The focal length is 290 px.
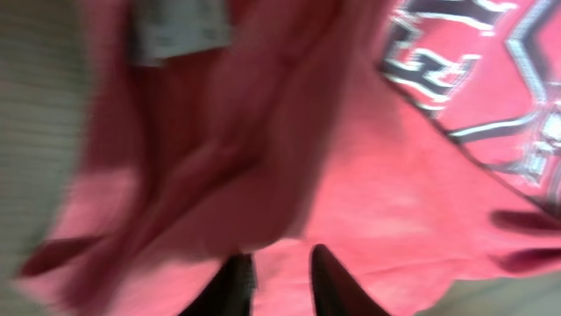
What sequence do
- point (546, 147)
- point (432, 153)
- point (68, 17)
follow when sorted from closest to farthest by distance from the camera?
point (68, 17) < point (432, 153) < point (546, 147)

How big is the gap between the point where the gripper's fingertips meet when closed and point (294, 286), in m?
0.06

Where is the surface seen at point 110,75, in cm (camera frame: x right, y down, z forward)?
(-5.5, -2.6, 8.9)

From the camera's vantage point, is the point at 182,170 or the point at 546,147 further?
the point at 546,147

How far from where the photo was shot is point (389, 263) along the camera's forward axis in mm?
157

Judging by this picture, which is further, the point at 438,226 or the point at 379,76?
the point at 438,226

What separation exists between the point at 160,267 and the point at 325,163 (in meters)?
0.08

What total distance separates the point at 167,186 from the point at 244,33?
0.06 m

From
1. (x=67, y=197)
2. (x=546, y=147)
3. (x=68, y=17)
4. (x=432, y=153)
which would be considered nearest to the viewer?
(x=68, y=17)

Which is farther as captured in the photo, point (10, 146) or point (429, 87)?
point (429, 87)

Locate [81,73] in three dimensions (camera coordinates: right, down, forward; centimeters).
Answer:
(-6.2, -2.6, 8.6)

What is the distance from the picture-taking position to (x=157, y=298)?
0.12m

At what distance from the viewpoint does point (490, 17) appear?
0.324ft

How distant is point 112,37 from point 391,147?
111 millimetres

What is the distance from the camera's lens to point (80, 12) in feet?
0.26

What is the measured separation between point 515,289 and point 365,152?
0.724 ft

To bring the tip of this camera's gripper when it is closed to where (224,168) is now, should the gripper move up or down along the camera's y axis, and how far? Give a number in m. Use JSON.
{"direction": "up", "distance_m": 0.030}

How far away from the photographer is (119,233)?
4.30 inches

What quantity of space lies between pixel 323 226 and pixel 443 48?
88 mm

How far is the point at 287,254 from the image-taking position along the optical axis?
134 millimetres

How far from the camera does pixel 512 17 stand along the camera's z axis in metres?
0.10

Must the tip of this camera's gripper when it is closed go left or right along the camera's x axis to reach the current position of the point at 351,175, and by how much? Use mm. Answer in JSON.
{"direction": "right", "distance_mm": 31}

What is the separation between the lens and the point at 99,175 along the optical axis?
0.328 ft

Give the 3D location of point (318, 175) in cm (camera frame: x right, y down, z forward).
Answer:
(1.5, 0.7, 11.9)

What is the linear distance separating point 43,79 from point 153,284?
0.08 m

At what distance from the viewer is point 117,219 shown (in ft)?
0.35

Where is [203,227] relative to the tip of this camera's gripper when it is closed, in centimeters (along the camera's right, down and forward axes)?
(-2.8, -0.8, 1.1)
